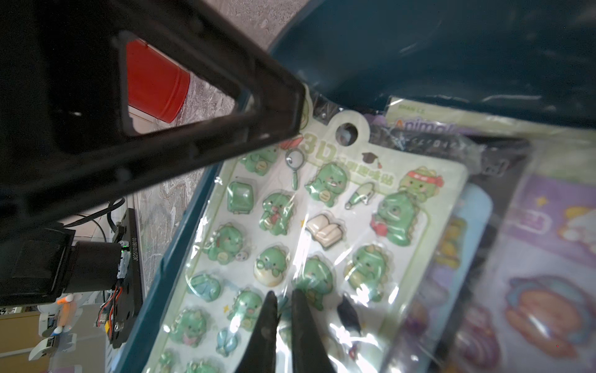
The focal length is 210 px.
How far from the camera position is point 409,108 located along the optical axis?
89 millimetres

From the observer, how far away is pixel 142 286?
0.280 m

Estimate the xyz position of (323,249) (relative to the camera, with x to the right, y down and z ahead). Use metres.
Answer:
(0.017, 0.028, 0.096)

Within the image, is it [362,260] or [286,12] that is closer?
[362,260]

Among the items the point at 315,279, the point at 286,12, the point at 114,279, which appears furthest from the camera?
the point at 114,279

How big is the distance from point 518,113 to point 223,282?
142 millimetres

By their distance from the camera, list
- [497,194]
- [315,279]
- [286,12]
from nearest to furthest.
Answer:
[497,194] → [315,279] → [286,12]

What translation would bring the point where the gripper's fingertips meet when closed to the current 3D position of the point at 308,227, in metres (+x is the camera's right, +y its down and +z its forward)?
(0.010, -0.031, 0.006)

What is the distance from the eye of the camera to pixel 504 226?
69 mm

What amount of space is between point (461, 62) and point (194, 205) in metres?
0.135

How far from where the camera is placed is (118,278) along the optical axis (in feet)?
0.996

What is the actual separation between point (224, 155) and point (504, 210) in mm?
101

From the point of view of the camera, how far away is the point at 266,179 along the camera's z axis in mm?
114

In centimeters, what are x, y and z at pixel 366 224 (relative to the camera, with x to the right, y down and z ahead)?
(3.5, 1.6, 9.0)

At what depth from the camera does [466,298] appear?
7.4cm

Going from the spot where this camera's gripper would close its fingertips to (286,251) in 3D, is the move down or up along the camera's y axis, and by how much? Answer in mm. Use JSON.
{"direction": "up", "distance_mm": 19}

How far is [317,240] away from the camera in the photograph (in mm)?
97

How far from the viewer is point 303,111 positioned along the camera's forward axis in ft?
0.353

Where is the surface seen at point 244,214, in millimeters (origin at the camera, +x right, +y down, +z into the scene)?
(-23, 15, 115)

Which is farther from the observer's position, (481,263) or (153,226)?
(153,226)

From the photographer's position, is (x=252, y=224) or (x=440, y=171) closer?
(x=440, y=171)

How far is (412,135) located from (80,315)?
712mm

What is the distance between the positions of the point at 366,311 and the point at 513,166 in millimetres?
71

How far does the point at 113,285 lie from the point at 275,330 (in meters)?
0.347

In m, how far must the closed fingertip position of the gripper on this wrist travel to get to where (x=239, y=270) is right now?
0.031

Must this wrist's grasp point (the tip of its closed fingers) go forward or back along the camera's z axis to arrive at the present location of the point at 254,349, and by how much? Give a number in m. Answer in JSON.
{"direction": "back", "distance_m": 0.032}

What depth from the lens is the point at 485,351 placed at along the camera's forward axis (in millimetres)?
69
